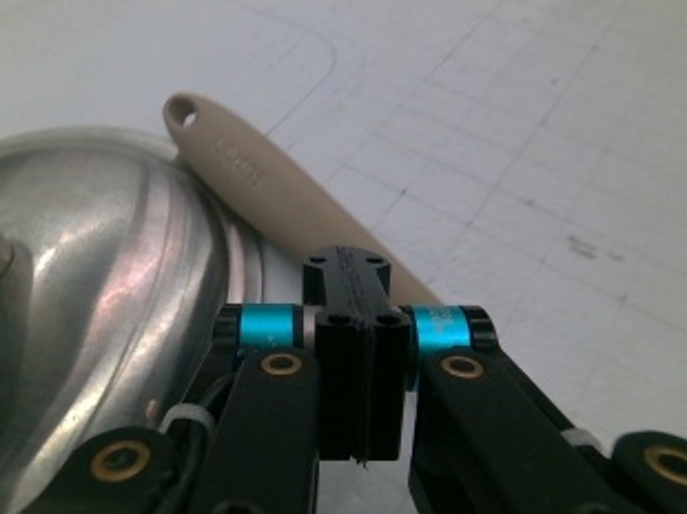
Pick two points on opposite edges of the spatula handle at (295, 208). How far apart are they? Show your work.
Physical span ≈ 2.1 cm
Opposite edges: (270, 238), (316, 185)
Apparent span = sqrt((316 - 270)^2 + (238 - 185)^2) = 70 px
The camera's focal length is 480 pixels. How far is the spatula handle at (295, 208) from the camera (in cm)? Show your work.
Depth = focal length * physical span / apparent span = 480 * 2.1 / 70 = 14.4 cm
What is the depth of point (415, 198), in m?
0.160
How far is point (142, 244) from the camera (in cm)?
14.6
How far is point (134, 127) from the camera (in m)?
0.186
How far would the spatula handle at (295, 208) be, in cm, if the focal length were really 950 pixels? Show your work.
Depth = focal length * physical span / apparent span = 950 * 2.1 / 70 = 28.5 cm
